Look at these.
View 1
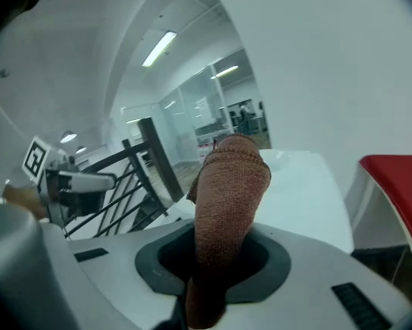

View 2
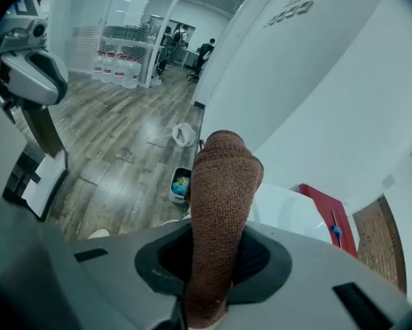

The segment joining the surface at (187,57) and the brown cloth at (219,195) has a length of 17.7 ft.
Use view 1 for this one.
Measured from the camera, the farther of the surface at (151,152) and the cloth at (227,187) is the surface at (151,152).
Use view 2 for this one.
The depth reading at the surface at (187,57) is 11.2 ft.
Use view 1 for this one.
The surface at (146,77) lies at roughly 9.1 ft from the camera.
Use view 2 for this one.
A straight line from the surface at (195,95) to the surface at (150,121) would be 3.4 ft long.
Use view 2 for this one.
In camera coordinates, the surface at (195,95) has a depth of 6.1 ft.
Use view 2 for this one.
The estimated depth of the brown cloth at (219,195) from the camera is 0.2 ft.
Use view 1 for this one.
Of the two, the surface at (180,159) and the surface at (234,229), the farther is the surface at (180,159).
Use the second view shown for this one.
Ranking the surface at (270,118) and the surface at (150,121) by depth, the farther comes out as the surface at (150,121).
